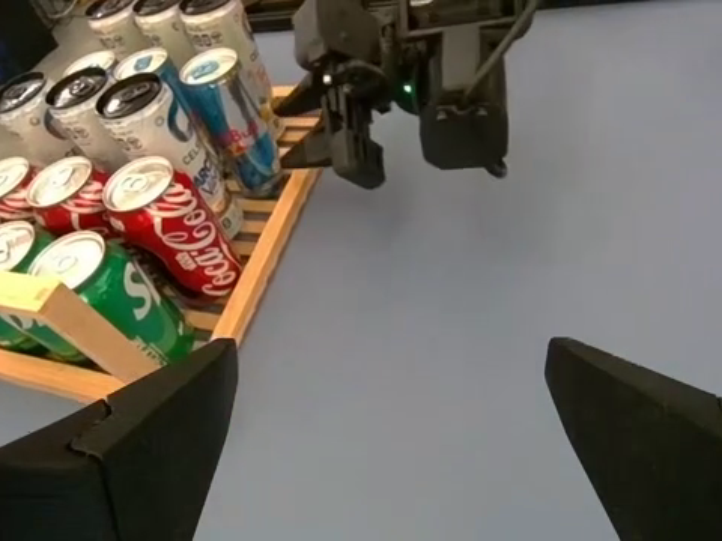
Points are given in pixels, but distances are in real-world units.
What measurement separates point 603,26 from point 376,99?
0.354m

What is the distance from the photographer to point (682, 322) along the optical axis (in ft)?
1.091

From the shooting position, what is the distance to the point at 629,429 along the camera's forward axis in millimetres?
81

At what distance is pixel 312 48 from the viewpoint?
323 mm

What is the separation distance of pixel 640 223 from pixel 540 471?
0.710 feet

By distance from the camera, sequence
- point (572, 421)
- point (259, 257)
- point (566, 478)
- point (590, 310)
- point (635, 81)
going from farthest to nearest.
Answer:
point (635, 81), point (259, 257), point (590, 310), point (566, 478), point (572, 421)

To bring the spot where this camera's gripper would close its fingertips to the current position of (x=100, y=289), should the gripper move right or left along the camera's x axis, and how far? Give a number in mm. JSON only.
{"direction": "left", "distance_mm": 162}

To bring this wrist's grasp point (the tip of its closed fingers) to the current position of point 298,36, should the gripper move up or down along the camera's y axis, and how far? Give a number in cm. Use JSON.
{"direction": "up", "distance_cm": 18.0}

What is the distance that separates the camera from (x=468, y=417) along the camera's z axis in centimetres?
31.9

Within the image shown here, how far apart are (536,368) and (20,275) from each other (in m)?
0.306

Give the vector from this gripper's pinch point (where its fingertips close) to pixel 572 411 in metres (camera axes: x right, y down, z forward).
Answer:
(0.035, 0.008, -0.013)

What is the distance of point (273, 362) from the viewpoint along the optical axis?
369mm

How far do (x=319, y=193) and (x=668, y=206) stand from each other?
298 millimetres

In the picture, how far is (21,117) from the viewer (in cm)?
37.0

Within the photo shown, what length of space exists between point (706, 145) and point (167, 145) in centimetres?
44.3

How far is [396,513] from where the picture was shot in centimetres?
29.0

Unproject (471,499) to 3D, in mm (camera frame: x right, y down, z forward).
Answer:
(65, 136, 288)

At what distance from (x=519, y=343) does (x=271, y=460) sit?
18.9 cm

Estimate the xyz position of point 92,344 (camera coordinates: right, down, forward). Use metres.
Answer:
(-0.138, 0.038, 0.245)

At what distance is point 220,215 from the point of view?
0.402 meters

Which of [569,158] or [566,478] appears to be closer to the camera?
[566,478]

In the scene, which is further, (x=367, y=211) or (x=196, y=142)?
(x=367, y=211)

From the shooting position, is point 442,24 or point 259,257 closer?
point 442,24

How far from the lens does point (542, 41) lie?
563 millimetres

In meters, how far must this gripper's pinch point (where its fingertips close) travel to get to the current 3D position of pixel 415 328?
0.260

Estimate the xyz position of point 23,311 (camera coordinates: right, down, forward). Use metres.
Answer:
(-0.155, 0.019, 0.218)

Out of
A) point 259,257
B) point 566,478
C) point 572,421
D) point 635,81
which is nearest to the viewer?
point 572,421
